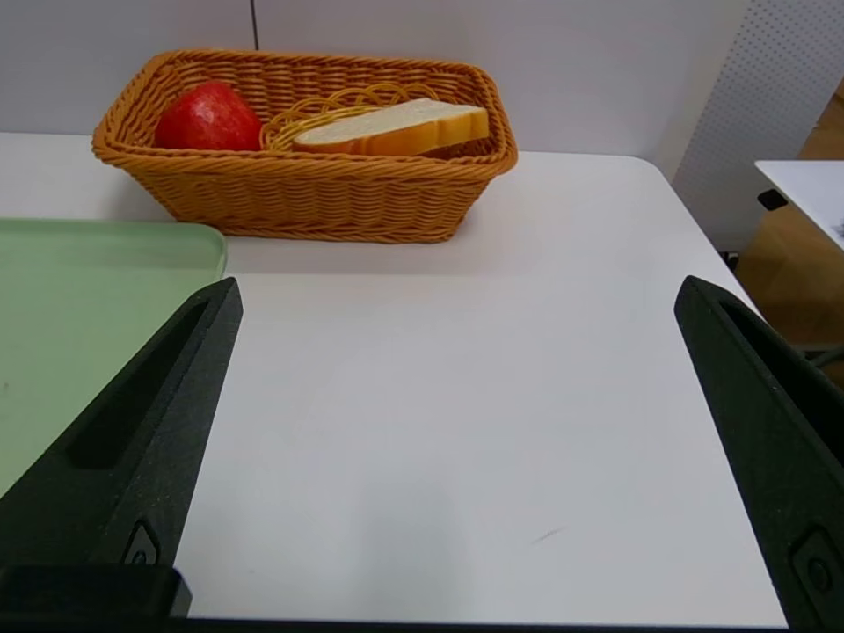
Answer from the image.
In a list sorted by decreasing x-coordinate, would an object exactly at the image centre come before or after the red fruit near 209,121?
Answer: before
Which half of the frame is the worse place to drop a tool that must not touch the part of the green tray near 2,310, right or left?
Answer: left
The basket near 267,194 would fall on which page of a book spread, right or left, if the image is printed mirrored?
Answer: right
